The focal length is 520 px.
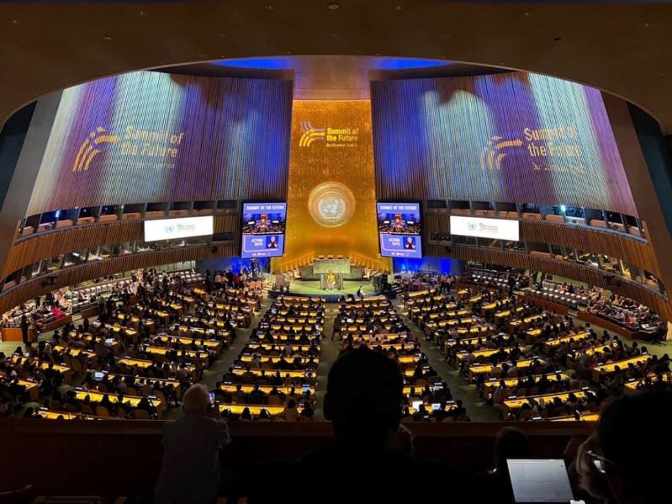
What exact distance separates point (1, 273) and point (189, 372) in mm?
5232

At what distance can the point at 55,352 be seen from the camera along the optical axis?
587 inches

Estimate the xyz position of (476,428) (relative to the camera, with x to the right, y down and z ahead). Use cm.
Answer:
(85, 107, 314)

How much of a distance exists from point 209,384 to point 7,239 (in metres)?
6.49

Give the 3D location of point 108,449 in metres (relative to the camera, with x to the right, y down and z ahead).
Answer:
(-1.40, 1.21, 3.17)

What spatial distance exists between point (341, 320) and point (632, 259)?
1006 cm

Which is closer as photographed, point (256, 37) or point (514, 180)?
point (256, 37)

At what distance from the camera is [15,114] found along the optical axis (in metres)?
10.8

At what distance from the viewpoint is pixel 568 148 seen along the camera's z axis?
17.0 metres

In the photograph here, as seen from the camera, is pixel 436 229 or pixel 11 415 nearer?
pixel 11 415

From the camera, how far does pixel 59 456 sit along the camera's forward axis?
3.20 m

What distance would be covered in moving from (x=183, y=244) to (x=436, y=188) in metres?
12.3

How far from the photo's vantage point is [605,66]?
6787 mm

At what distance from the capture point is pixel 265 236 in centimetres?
2599

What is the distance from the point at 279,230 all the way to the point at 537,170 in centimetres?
1261

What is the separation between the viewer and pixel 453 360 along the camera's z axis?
16560 millimetres

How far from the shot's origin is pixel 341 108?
28.4 meters

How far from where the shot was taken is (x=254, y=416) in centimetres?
1072

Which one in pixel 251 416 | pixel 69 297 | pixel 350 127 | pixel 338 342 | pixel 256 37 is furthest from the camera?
pixel 350 127

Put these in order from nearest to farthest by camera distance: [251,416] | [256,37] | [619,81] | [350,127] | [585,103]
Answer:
[256,37], [619,81], [251,416], [585,103], [350,127]

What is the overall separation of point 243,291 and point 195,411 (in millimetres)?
23794

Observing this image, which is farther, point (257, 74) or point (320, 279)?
point (320, 279)

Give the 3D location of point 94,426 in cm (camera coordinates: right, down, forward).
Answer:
(-152, 110, 326)
